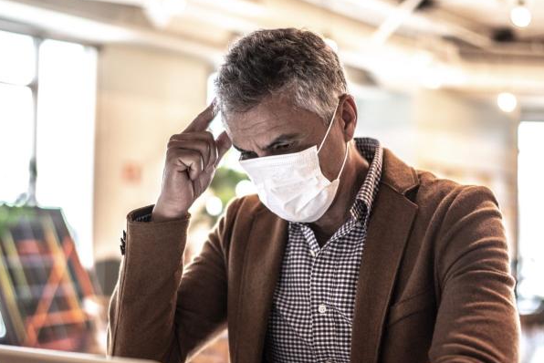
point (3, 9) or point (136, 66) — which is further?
point (136, 66)

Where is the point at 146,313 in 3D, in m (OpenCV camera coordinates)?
(-0.29, 0.31, 1.90)

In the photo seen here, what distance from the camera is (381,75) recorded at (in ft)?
36.9

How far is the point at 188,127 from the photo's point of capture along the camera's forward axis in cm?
203

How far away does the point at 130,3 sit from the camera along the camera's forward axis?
7933 mm

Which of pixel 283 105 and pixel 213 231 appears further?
pixel 213 231

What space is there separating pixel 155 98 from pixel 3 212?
3.57 metres

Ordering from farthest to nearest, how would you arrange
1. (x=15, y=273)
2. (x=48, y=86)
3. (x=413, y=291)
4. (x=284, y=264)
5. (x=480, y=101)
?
1. (x=480, y=101)
2. (x=48, y=86)
3. (x=15, y=273)
4. (x=284, y=264)
5. (x=413, y=291)

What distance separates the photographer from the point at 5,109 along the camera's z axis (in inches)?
348

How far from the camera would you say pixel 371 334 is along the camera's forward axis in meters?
1.72

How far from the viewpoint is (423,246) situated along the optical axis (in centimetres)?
172

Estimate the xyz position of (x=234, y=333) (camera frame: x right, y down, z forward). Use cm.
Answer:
(-9, 37, 200)

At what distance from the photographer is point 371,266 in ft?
5.79

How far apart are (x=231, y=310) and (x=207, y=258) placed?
20 cm

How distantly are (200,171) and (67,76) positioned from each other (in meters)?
7.84

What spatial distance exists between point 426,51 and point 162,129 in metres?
3.57

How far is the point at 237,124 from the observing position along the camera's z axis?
1.87m

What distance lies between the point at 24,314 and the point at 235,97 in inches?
211

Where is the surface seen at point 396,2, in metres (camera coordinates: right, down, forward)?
(1.45, -2.09, 9.76)

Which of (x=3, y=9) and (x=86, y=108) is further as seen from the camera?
(x=86, y=108)

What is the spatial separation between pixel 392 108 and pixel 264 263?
34.8 feet

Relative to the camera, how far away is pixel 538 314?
11291 mm

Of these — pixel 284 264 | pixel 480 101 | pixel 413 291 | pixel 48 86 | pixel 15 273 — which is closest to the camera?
pixel 413 291
